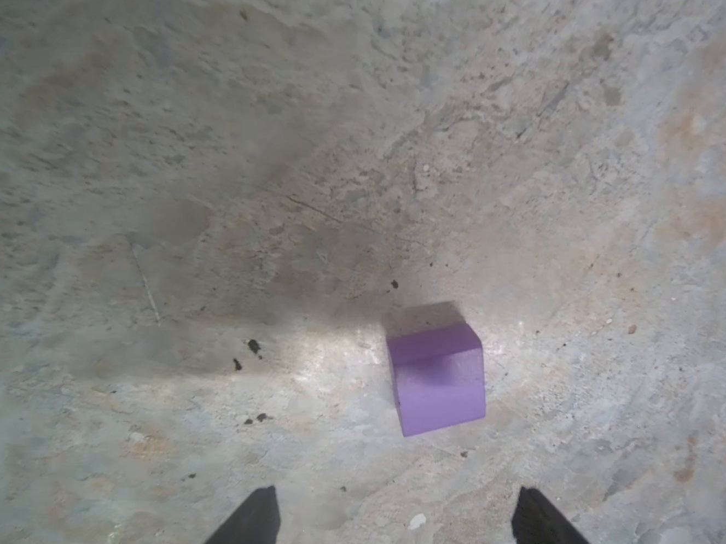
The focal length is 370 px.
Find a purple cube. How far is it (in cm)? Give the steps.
Pixel: (435, 380)
Endpoints: (393, 387), (483, 366)
Span in pixels = √((483 − 393)² + (387 − 366)²) = 92 px
Real span ≈ 3.0 cm
Depth = focal length × real span ÷ span in pixels = 370 × 3.0 ÷ 92 = 12.1 cm
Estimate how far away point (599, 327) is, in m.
0.14
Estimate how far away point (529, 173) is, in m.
0.12
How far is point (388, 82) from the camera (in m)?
0.10
